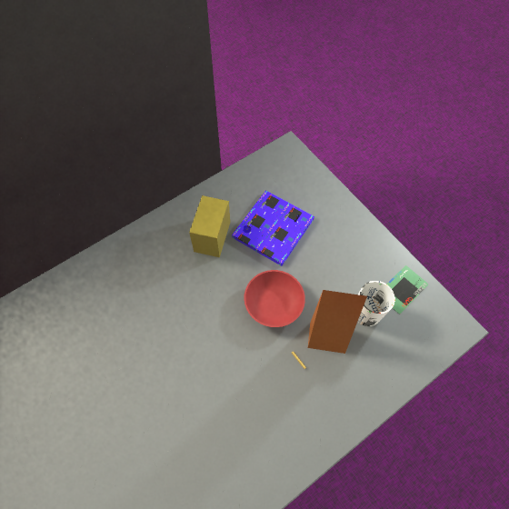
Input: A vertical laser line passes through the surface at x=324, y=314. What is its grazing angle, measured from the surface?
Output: 16 degrees.
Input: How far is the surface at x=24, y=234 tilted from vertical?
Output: 0 degrees.
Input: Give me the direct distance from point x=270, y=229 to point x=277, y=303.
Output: 14.8 cm.
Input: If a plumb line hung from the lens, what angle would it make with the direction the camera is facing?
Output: 26 degrees.
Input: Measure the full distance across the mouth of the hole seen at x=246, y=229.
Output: 1.7 cm.
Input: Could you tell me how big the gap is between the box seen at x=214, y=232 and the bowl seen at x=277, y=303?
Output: 8.2 cm.
